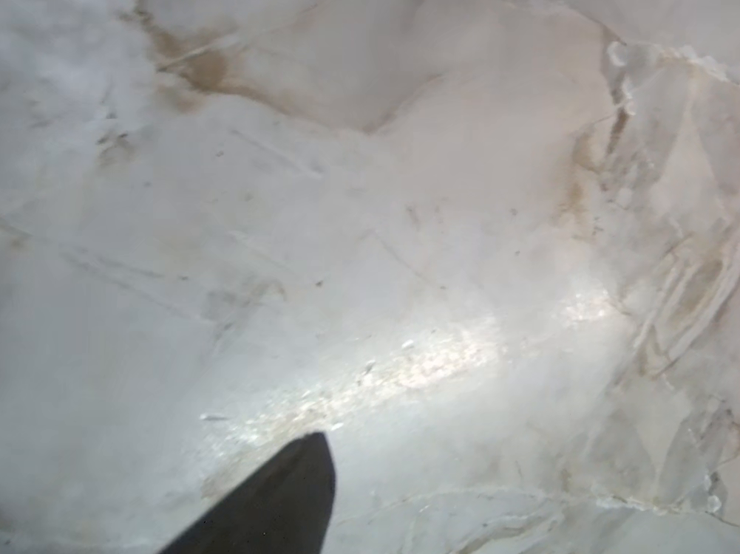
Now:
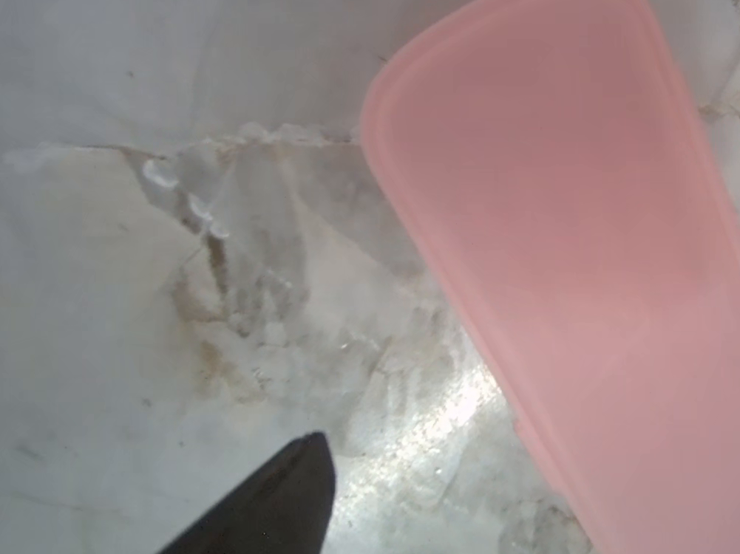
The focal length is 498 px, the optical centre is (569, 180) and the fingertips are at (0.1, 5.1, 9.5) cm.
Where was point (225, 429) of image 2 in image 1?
[551, 254]
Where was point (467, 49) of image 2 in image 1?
out of view
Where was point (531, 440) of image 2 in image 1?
out of view
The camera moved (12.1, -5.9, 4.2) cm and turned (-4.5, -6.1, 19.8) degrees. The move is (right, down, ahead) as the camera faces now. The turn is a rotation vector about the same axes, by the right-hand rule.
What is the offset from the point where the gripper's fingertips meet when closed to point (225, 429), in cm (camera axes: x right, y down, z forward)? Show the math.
In image 1: (551, 254)
Lens distortion: small
Without the rotation = (551, 254) rotated by (4.5, 6.1, -19.8) degrees = (622, 208)
Parallax in x = 622 - 225 = 397 px
Pixels from centre = 622 - 569 = 53 px
Depth = (focal length × move right - pixels from centre × move ahead) / parallax = (498 × 12.1 - 53 × 4.2) / 397 = (6025.8 - 222.6) / 397 = 5803.2 / 397 = 14.6 cm
Right of the camera ≈ -10.1 cm
Down from the camera ≈ 6.8 cm
Offset = (right, down, depth) - fingertips = (-10.1, 6.8, 14.6) - (0.1, 5.1, 9.5) = (-10.2, 1.7, 5.1) cm
Would closing now pinch that exact spot? no
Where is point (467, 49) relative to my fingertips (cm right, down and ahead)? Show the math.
In image 1: out of view, so can't triangulate
Depth ≈ 11.1 cm
Right of the camera ≈ -2.3 cm
Down from the camera ≈ -2.7 cm
Offset = (right, down, depth) - fingertips = (-2.3, -2.7, 11.1) - (0.1, 5.1, 9.5) = (-2.4, -7.8, 1.6) cm
Would closing now pinch that exact spot? no
